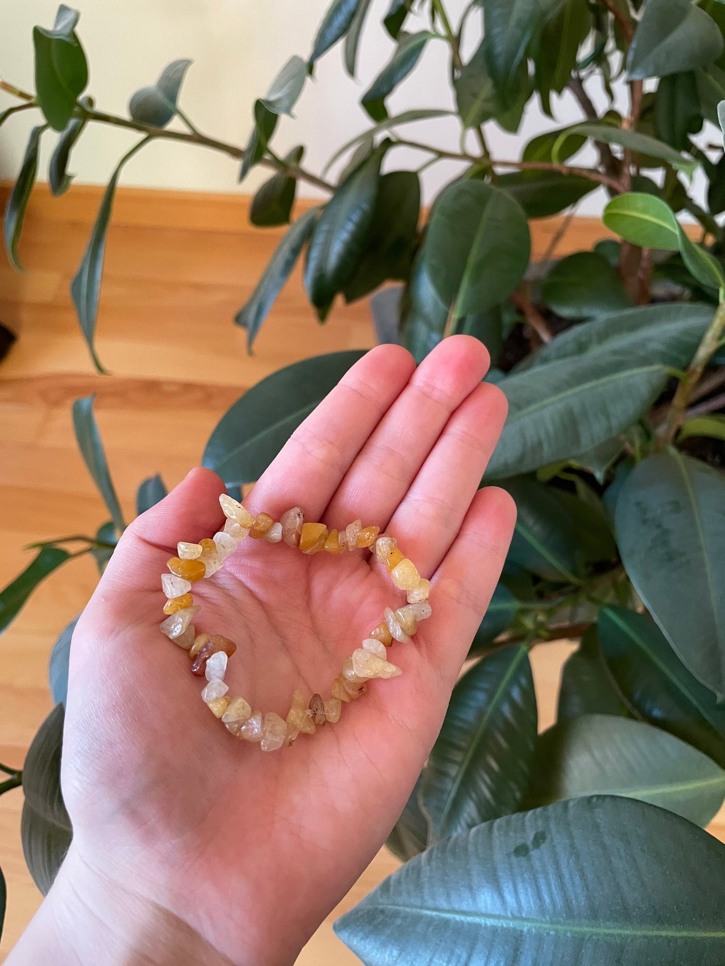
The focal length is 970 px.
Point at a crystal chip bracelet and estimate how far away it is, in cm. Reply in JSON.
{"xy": [224, 648], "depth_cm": 23.8}
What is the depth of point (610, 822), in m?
0.199
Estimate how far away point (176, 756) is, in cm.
22.4
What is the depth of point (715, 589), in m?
0.247
